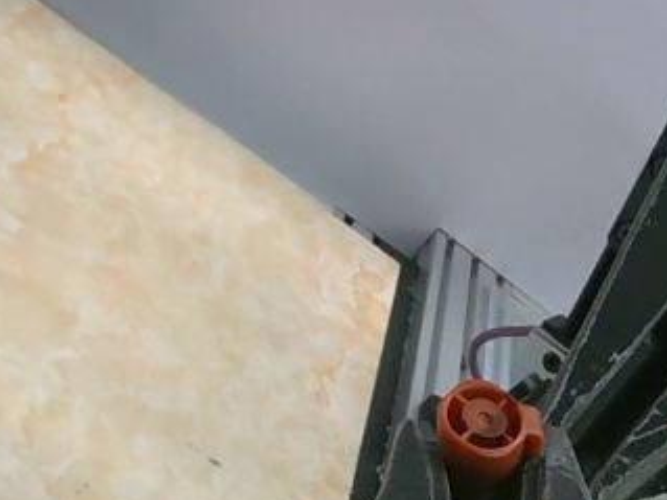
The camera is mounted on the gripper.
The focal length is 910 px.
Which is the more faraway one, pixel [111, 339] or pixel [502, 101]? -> pixel [502, 101]
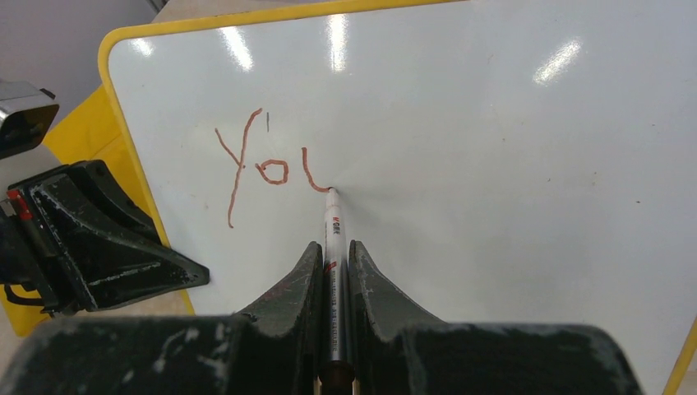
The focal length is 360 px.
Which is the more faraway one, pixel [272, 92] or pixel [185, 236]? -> pixel [185, 236]
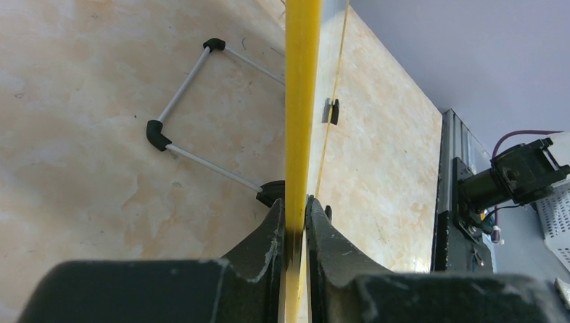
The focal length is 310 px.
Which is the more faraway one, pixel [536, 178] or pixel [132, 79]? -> pixel [536, 178]
